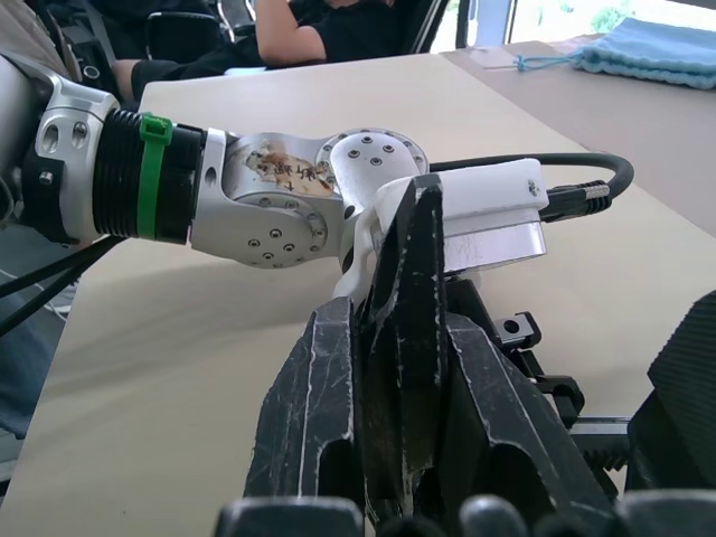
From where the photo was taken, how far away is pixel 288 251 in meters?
0.211

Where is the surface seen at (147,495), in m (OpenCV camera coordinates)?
(-0.081, 0.088, 0.167)

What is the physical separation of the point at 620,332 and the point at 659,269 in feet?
0.218

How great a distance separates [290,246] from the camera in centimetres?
21.1

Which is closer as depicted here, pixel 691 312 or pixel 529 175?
pixel 691 312

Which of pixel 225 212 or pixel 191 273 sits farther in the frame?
pixel 191 273

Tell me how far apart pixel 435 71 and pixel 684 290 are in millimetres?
422

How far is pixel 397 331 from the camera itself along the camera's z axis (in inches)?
2.67

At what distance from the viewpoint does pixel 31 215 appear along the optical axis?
17.2 cm

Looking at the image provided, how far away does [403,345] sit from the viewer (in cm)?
6.8

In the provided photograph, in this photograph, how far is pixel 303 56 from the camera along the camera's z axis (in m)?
0.978

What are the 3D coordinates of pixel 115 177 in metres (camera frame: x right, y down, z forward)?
(-0.097, -0.035, 0.175)

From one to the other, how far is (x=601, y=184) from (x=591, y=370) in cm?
11.2

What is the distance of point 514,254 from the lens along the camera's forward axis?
0.361ft

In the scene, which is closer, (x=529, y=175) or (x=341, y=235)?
(x=529, y=175)

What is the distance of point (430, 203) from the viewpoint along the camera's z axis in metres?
0.068

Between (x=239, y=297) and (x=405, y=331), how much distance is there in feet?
0.647

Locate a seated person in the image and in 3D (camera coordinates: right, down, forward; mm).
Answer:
[326, 28], at (-74, -535, 991)
